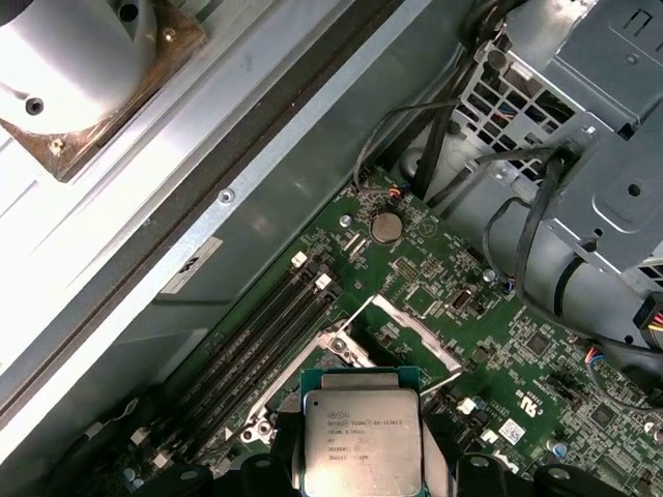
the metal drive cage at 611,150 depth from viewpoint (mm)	192
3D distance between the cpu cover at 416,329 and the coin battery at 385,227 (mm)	69
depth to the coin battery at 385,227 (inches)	10.6
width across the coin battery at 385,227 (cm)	2.0
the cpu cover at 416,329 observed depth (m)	0.264
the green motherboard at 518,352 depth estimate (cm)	26.2
